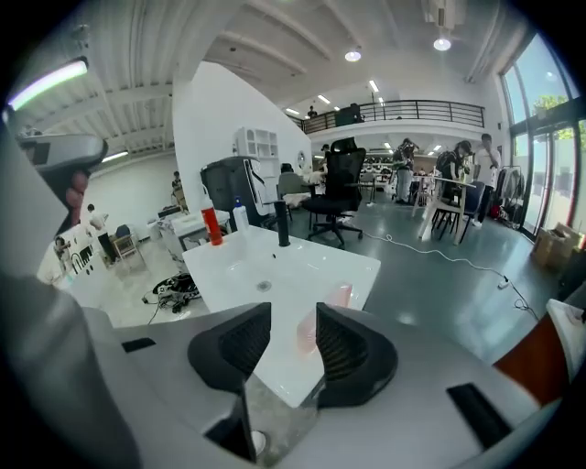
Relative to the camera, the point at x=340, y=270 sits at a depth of 37.7 cm.
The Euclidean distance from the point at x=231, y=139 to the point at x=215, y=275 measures 278.6 cm.
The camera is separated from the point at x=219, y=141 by 200.7 cm.
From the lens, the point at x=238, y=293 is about 33.1 cm away.
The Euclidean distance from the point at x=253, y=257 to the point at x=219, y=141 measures 260.4 cm.
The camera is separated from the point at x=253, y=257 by 48.5 cm.
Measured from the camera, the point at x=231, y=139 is 217.3 cm away.
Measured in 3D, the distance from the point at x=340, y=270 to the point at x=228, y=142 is 288.5 cm.
